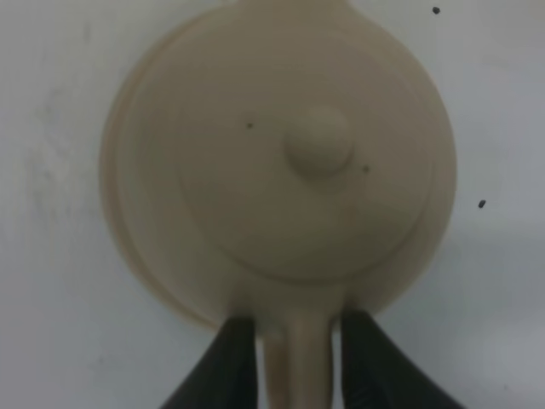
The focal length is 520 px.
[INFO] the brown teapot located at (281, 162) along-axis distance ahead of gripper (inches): 2.2
